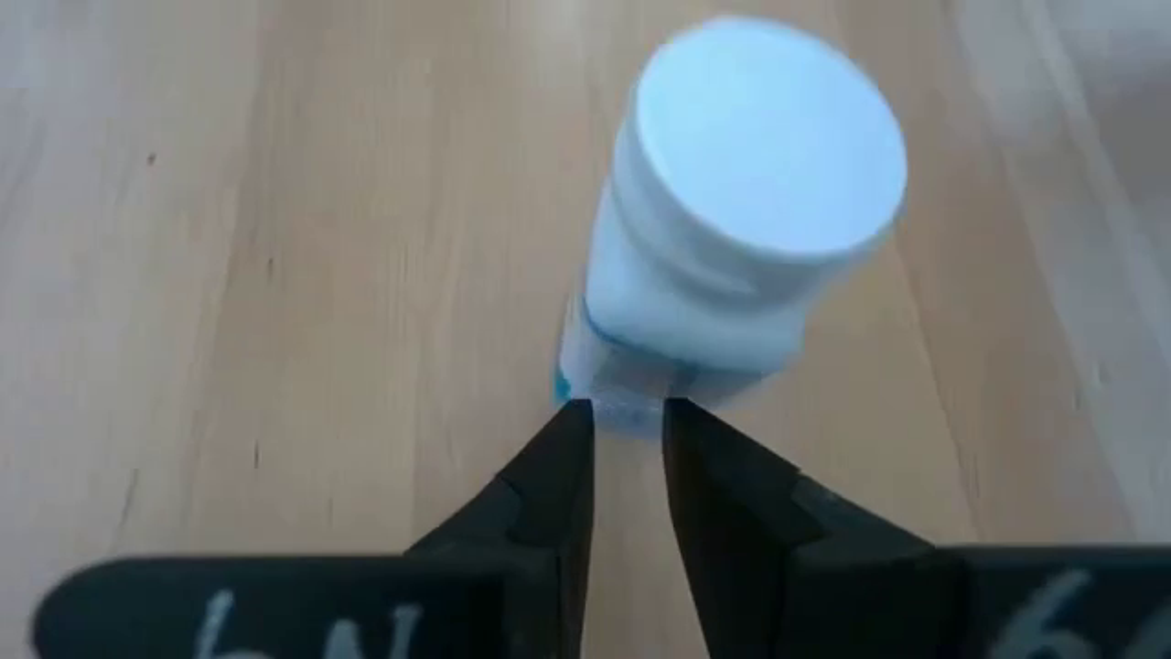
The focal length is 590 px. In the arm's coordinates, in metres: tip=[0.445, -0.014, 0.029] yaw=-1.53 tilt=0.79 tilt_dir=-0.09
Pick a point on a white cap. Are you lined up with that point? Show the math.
White cap: pixel (743, 231)
Going straight down, the gripper lands at: (639, 422)
Offset right in the image ~ 0.003 m
Offset up in the image ~ 0.011 m
Image right, in the arm's axes = (cos(yaw), sin(yaw)) = (cos(-1.53), sin(-1.53)) = (0.041, -0.999)
Image up, in the arm's axes = (-sin(yaw), cos(yaw)) = (0.999, 0.041)
Move = offset right * image right + offset up * image up = 0.003 * (0.041, -0.999) + 0.011 * (0.999, 0.041) = (0.011, -0.003) m
New position = tip + move = (0.445, -0.014) + (0.011, -0.003) = (0.456, -0.017) m
Length of the move = sqrt(0.011**2 + (-0.003)**2) = 0.011 m
Lined up (within 0.02 m)? 0.011 < 0.02, so yes
